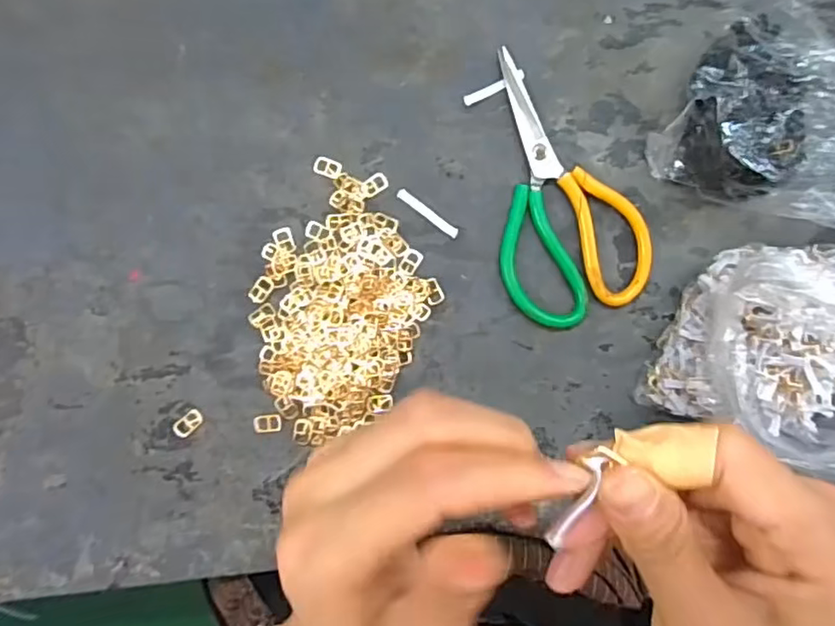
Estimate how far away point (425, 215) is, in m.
0.428
